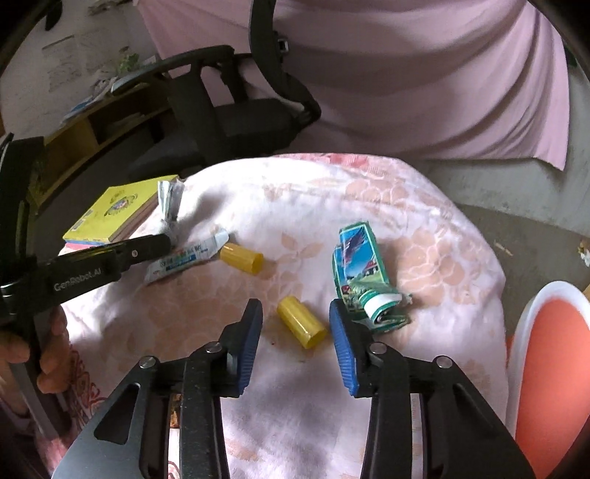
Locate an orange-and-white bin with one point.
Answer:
[545, 331]

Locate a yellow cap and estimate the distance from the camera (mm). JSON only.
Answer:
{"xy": [301, 322], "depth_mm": 113}

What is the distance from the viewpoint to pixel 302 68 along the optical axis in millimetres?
633

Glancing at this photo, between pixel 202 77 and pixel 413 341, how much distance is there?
1.018 metres

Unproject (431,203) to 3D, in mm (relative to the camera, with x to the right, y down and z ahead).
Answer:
(116, -35, 161)

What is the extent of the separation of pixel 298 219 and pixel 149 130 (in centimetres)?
128.0

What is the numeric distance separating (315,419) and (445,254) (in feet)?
0.433

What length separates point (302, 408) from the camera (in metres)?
0.087

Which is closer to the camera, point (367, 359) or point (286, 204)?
point (367, 359)

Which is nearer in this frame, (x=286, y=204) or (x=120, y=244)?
(x=120, y=244)

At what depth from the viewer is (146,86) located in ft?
1.838

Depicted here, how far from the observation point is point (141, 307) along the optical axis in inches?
5.40

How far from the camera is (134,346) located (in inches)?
4.52

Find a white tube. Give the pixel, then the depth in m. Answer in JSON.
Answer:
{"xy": [188, 258], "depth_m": 0.165}

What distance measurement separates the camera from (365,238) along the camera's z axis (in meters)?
0.130

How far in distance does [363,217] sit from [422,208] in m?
0.052

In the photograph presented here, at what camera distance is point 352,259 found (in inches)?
5.15

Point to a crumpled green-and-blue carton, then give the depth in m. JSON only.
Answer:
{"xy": [359, 268], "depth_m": 0.128}

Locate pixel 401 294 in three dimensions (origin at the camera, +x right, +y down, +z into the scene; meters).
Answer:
(0.055, 0.025, 0.104)

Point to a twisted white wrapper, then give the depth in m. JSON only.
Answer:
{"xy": [170, 203], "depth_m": 0.184}

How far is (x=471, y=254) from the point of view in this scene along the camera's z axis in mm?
131

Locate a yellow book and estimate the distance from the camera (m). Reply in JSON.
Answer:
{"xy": [110, 213], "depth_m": 0.236}

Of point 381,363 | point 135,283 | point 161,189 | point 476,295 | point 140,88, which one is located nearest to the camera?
point 381,363
